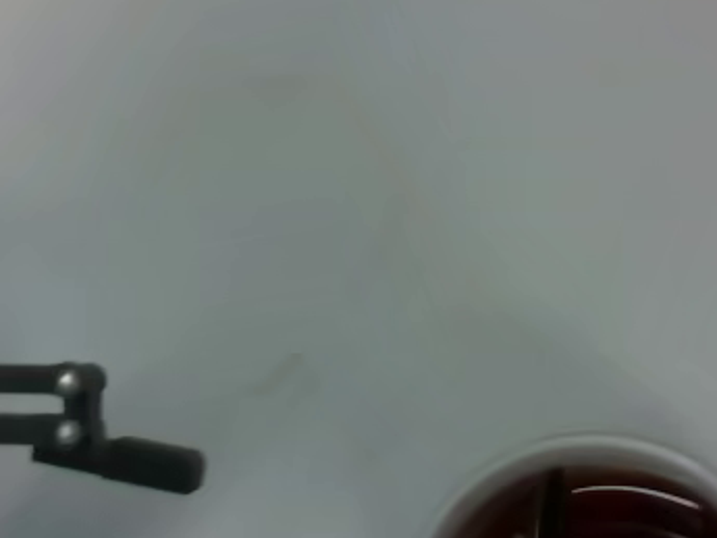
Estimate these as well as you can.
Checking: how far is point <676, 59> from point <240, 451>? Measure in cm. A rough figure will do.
Roughly 17 centimetres.
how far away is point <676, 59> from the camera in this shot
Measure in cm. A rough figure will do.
Roughly 37 centimetres.
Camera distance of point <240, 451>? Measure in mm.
Roughly 361 millimetres.
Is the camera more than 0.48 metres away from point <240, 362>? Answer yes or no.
No.
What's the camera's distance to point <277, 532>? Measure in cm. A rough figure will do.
Roughly 35 centimetres.
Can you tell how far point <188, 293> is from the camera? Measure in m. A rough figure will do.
Roughly 0.38 metres.
